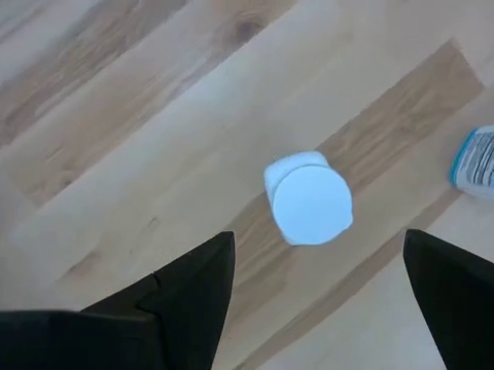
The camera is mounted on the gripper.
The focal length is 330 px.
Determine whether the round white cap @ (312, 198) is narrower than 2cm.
No.
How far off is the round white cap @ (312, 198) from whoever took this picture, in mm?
Its depth is about 163mm.
